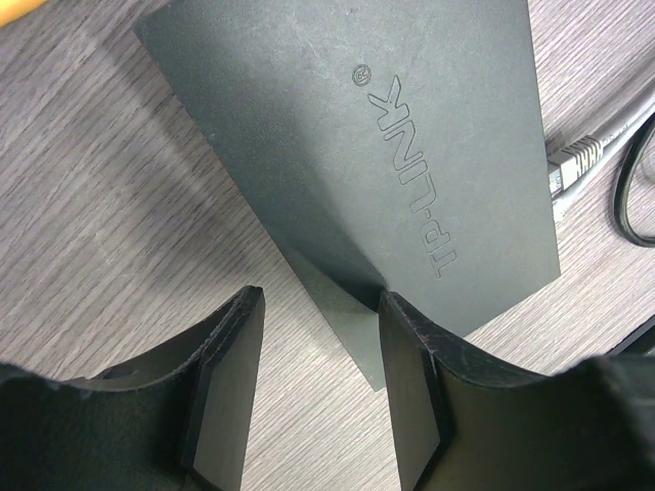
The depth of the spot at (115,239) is 134 mm.
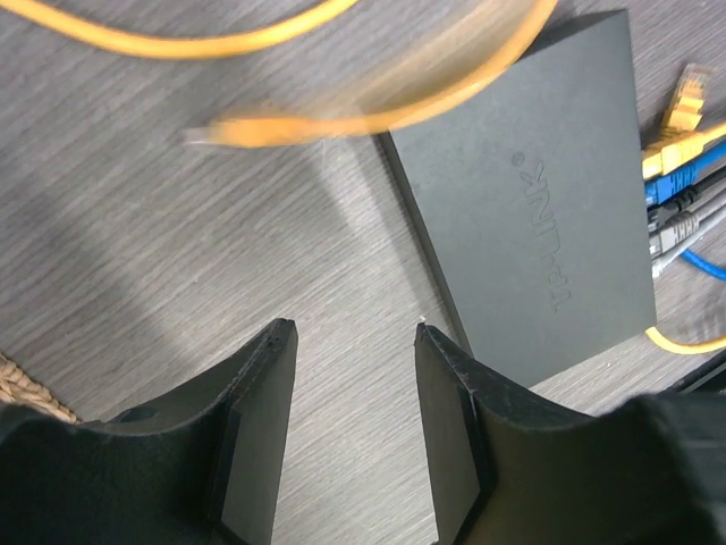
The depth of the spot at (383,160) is 192 mm.
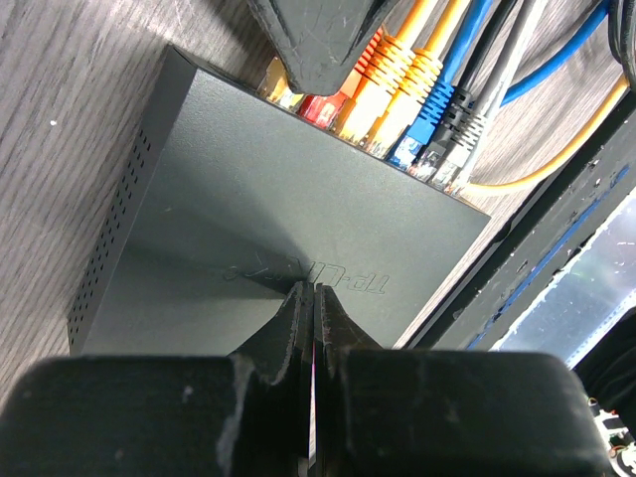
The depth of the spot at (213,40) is 109 mm.
